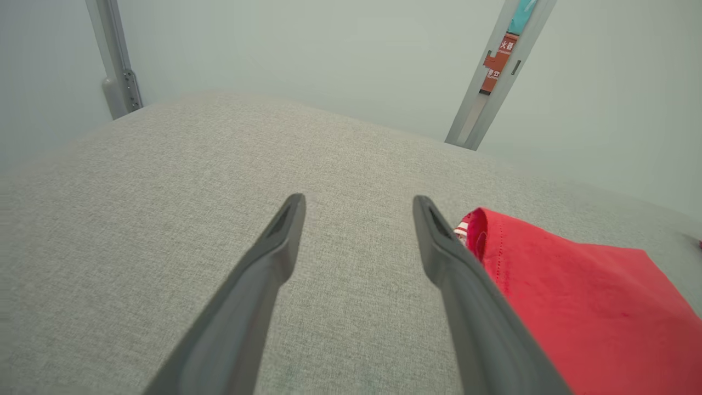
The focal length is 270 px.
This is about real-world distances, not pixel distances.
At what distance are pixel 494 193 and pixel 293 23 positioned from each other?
24.27 inches

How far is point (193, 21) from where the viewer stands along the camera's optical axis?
0.684m

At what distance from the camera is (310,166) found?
31.4 centimetres

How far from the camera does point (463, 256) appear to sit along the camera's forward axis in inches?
2.95

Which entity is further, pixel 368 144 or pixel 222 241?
pixel 368 144

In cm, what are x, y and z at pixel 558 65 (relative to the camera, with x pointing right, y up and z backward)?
(49.2, 29.4, -61.5)

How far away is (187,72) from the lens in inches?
30.14

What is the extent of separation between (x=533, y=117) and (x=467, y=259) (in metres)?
0.793

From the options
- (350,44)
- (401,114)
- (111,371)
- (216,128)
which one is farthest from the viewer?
(401,114)

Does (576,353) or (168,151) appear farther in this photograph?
(168,151)

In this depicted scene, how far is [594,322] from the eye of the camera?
0.619 feet

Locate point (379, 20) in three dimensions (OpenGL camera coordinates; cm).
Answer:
(6.7, 40.0, -62.5)

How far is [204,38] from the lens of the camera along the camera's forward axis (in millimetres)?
705

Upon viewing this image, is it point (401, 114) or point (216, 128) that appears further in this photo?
point (401, 114)

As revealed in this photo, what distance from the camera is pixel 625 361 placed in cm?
17.5

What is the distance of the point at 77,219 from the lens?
0.682 ft

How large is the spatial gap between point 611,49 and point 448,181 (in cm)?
60.8

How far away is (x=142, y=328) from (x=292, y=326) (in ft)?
0.307

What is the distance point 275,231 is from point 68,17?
0.848m

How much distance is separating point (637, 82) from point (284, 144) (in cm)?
84.7

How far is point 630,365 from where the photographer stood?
0.570 ft

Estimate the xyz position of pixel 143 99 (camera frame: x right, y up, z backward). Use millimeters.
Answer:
(-670, 286, -834)

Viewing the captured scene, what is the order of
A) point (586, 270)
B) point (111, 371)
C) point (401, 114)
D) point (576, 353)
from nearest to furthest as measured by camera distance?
point (111, 371), point (576, 353), point (586, 270), point (401, 114)
